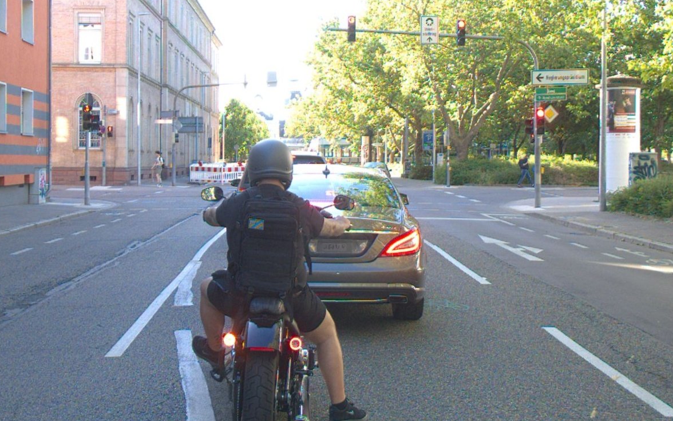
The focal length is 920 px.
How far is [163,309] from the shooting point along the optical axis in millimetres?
9557

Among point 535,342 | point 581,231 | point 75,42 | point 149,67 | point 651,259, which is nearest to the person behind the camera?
point 535,342

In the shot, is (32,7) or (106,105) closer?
(32,7)

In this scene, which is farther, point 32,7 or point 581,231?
point 32,7

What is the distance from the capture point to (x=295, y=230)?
15.6 feet

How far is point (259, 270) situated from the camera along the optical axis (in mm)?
4800

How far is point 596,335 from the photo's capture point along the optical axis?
835cm

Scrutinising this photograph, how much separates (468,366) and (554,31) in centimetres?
4618

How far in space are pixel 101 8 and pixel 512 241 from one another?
34.8 m

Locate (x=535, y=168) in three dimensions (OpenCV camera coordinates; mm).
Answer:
(10937, -2191, 50862)

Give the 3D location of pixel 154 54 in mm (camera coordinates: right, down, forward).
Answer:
(-11284, -9195, 56699)

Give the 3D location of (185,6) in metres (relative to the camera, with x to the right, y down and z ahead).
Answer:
(-11.57, -14.92, 69.96)

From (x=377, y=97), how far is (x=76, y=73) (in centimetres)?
3539

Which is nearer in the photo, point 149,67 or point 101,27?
point 101,27

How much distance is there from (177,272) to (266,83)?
130ft

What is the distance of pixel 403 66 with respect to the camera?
60.7 metres

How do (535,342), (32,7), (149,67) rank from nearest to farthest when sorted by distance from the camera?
(535,342) < (32,7) < (149,67)

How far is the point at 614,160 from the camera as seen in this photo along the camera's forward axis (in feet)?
106

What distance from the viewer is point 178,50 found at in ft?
216

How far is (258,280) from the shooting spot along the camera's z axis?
15.6 ft

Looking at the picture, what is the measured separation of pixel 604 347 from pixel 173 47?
58435 mm

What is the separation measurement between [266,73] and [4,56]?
26123 mm

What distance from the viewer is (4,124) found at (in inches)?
1039
